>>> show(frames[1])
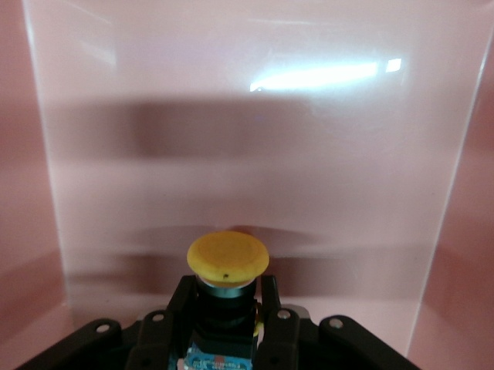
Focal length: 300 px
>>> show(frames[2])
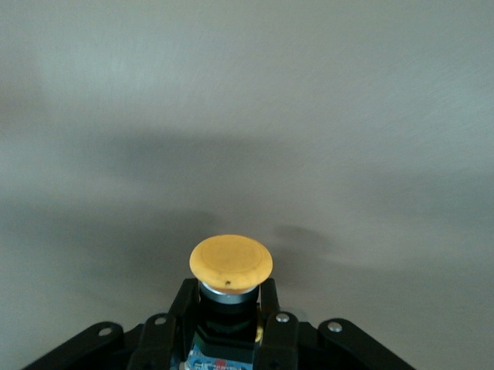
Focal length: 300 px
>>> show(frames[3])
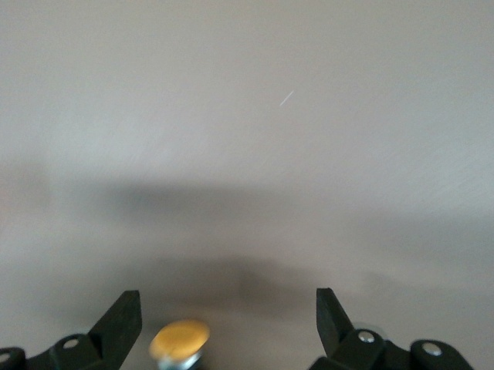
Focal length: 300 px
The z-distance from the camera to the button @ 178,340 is 8 inches.
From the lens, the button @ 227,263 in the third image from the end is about 5 inches away.
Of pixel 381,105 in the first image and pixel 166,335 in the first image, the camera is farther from pixel 381,105 in the first image.
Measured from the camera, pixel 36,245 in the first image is 7 inches away.
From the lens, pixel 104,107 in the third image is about 10 inches away.
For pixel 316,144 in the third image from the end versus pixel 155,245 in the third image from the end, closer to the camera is pixel 316,144 in the third image from the end.
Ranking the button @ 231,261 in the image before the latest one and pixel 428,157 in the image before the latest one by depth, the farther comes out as pixel 428,157 in the image before the latest one.
